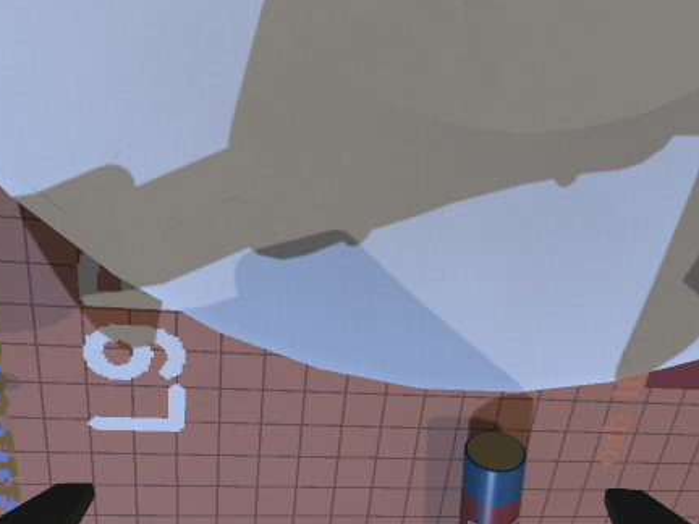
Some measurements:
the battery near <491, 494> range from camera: 6 inches
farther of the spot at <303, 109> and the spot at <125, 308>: The spot at <125, 308>
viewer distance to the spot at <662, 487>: 7 inches
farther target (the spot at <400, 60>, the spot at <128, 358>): The spot at <128, 358>
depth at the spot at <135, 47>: 4 inches
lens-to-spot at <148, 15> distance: 4 inches
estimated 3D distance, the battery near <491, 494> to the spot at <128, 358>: 3 inches
